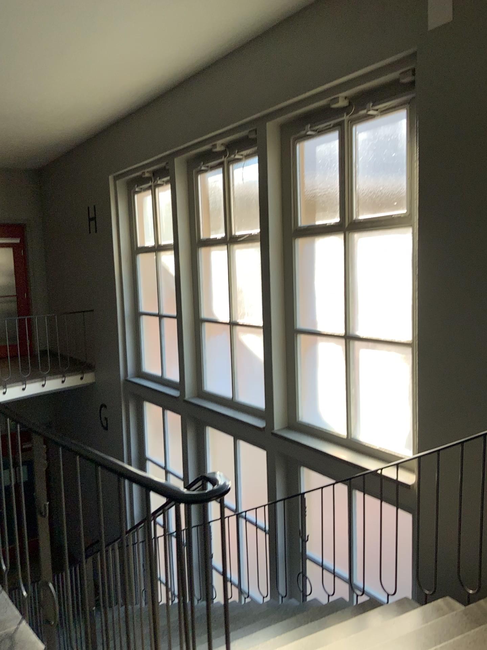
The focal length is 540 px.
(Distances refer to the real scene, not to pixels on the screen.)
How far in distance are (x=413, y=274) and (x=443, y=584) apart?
196cm

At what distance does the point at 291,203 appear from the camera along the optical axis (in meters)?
4.74

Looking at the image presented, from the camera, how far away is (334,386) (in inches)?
175

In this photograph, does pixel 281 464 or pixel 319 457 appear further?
pixel 281 464

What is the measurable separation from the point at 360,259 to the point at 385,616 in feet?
7.94

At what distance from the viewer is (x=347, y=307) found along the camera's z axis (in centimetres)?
424

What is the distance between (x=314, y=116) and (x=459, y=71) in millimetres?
1403

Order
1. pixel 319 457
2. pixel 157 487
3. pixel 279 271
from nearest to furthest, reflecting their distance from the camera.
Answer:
pixel 157 487 → pixel 319 457 → pixel 279 271

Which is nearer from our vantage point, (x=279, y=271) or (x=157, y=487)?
(x=157, y=487)

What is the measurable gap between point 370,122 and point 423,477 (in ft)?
8.13

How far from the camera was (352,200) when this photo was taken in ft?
13.5

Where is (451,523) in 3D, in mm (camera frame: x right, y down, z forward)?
(1264, 1220, 3311)

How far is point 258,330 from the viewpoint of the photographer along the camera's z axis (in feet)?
16.4

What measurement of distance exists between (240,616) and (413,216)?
9.76 ft

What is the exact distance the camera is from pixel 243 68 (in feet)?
15.4

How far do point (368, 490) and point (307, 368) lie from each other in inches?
47.0

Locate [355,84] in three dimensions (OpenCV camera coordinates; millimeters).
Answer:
(759, -1640, 3719)

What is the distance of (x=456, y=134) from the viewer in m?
3.11

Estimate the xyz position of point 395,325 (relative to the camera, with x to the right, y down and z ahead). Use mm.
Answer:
(1106, 14, 3965)

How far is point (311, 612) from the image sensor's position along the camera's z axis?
355 centimetres

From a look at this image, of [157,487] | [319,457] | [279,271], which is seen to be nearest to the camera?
[157,487]

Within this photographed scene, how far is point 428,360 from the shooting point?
11.1ft
